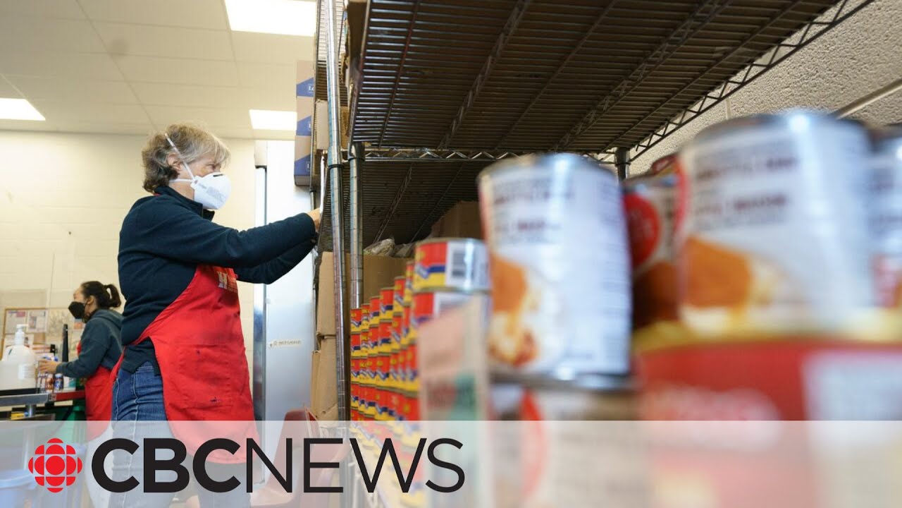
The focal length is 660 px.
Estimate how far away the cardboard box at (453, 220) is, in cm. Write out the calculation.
Endpoints: (431, 229), (482, 229)
Physical span ≈ 14.1 cm
Apparent span = 482 - 431 = 51 px
Depth = focal length × physical span / apparent span = 660 × 14.1 / 51 = 182.5 cm
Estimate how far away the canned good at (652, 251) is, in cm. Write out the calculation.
Endpoints: (649, 175), (657, 322)
Physical span ≈ 12.1 cm
Apparent span = √((657 - 649)² + (322 - 175)²) = 147 px
Depth = focal length × physical span / apparent span = 660 × 12.1 / 147 = 54.3 cm
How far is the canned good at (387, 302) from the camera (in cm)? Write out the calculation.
Endpoints: (387, 287), (387, 321)
Physical span ≈ 5.6 cm
Apparent span = 321 - 287 = 34 px
Depth = focal length × physical span / apparent span = 660 × 5.6 / 34 = 108.7 cm
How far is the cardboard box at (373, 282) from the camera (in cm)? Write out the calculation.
Endpoints: (318, 271), (404, 271)
Physical span ≈ 26.1 cm
Apparent span = 404 - 318 = 86 px
Depth = focal length × physical span / apparent span = 660 × 26.1 / 86 = 200.3 cm
